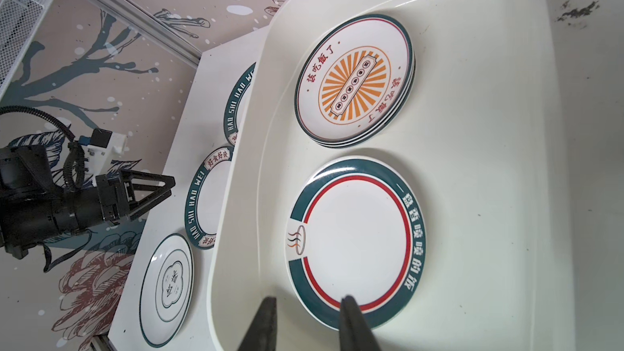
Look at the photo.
If a pan meant to centre the big white plastic tub at pixel (479, 338) went the right way but far too far, which edge of the view would the big white plastic tub at pixel (479, 338) drift toward, left or right? -> left
With sorted(objs, key=lambda o: o.x), would the big white plastic tub at pixel (479, 338) appear after or before a detection at the image's centre column? -> after
